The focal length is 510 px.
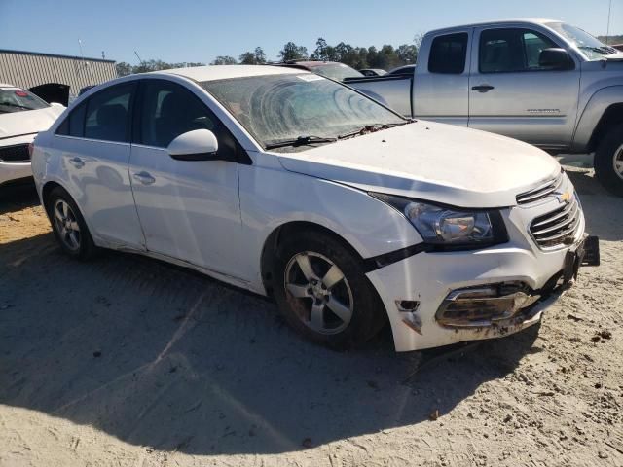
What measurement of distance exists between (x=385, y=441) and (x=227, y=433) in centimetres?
78

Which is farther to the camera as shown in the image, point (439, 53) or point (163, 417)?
point (439, 53)

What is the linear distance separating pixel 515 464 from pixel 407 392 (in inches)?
25.7

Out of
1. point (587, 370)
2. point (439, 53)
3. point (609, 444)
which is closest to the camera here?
point (609, 444)

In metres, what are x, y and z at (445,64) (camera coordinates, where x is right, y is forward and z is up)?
(1.80, 6.93, 2.28)

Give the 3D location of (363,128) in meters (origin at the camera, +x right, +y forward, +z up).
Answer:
(0.38, 3.72, 0.76)

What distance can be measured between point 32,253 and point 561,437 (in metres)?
5.04

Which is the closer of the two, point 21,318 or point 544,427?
point 544,427

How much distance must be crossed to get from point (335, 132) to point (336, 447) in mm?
2054

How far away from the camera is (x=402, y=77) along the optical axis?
7.33 meters

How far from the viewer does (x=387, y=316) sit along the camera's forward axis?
2869mm

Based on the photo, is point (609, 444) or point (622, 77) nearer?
point (609, 444)

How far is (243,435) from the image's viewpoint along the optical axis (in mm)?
2520

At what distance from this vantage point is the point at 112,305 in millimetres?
4016

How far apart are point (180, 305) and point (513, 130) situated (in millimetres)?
4760

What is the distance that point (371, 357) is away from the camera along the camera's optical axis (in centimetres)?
305

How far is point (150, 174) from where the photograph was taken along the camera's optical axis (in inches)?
148

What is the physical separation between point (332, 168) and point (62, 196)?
311cm

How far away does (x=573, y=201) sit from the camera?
3.13 metres

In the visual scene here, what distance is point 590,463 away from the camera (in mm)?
2199

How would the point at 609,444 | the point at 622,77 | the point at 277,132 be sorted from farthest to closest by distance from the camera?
the point at 622,77 → the point at 277,132 → the point at 609,444

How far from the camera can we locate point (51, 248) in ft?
17.8

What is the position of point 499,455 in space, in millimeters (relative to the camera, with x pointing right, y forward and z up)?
(834, 2279, -985)
